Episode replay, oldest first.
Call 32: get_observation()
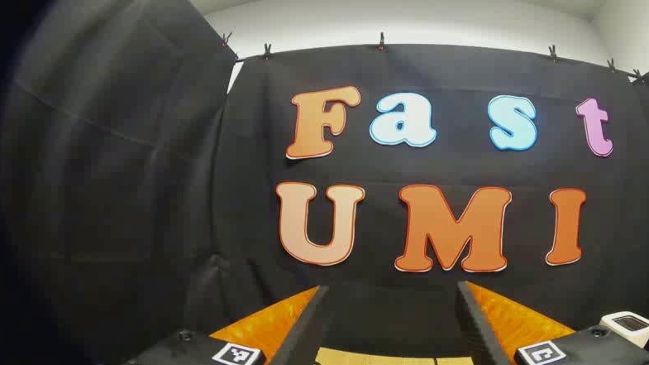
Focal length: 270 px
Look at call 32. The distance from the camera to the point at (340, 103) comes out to 959 mm.
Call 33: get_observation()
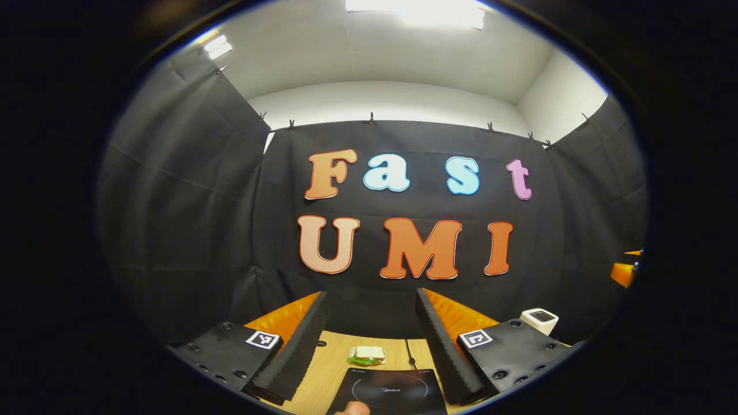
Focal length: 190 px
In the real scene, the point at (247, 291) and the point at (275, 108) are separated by 2712 mm, point to point.
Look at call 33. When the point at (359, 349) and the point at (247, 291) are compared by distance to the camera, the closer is the point at (359, 349).
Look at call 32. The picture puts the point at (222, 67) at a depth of 1138 mm.
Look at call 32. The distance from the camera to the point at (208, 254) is 889 mm.
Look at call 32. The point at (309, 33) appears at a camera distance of 1936 mm.
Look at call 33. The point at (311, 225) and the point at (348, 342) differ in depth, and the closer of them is the point at (348, 342).
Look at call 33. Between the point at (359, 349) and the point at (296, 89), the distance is 3385 mm.
